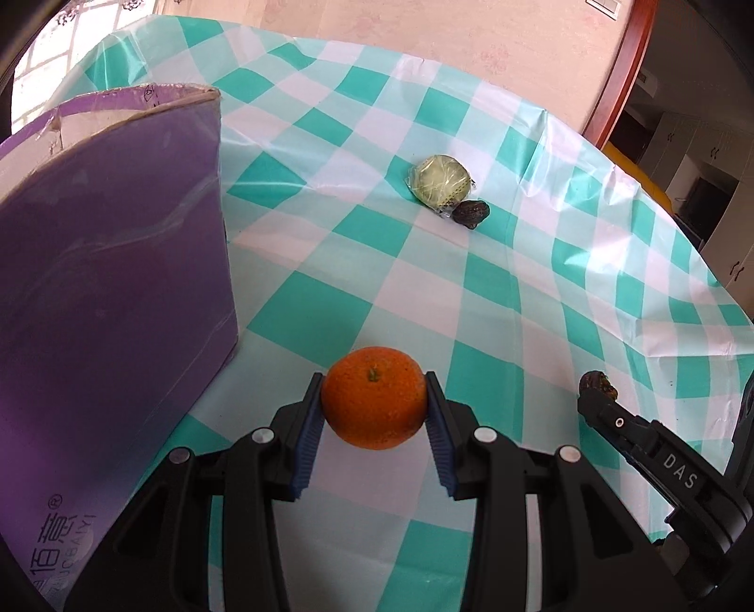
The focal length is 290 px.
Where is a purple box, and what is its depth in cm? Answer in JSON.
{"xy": [135, 215], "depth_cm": 4.6}
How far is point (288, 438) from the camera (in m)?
0.077
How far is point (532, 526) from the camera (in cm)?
10.6
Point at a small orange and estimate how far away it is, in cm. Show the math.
Location: (375, 390)
Edge pixels: (321, 398), (426, 398)
Span in the image = 426 - 321 = 105 px
Physical span ≈ 3.8 cm
Distance = focal length × physical span / span in the image = 290 × 3.8 / 105 = 10.5 cm
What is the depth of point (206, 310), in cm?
9.6
